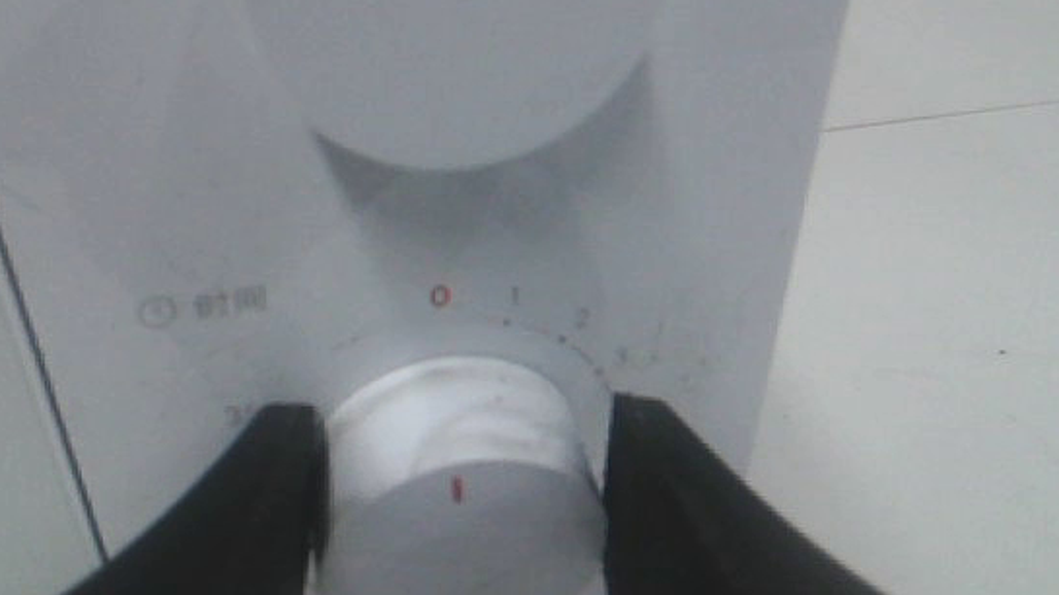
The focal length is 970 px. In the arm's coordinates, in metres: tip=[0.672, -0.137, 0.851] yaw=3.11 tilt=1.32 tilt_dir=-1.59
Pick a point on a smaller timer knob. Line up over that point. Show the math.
Smaller timer knob: pixel (457, 539)
Spot straight below the gripper: (458, 470)
Offset right in the image ≈ -0.001 m
Offset up in the image ≈ -0.007 m
Image right, in the arm's axes = (cos(yaw), sin(yaw)) = (cos(3.11), sin(3.11)) = (-1.000, 0.032)
Image up, in the arm's axes = (-sin(yaw), cos(yaw)) = (-0.032, -1.000)
Move = offset right · image right + offset up · image up = -0.001 · (-1.000, 0.032) + (-0.007) · (-0.032, -1.000) = (0.001, 0.007) m
Target = tip + move = (0.672, -0.137) + (0.001, 0.007) = (0.673, -0.130) m
Length of the move = √(0.001² + 0.007²) = 0.007 m
Lined up to begin with (within 0.02 m)? 0.007 < 0.02, so yes
